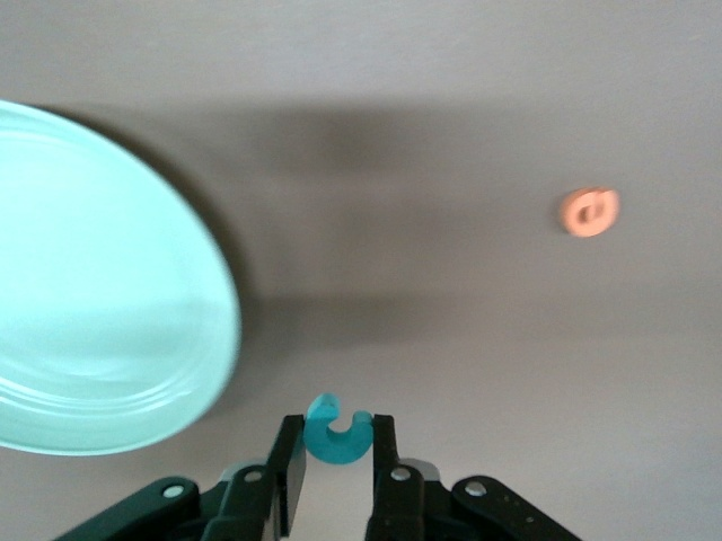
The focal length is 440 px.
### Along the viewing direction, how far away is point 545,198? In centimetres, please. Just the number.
23.0

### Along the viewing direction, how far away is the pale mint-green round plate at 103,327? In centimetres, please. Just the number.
24.3

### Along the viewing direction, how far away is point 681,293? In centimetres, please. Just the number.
26.0

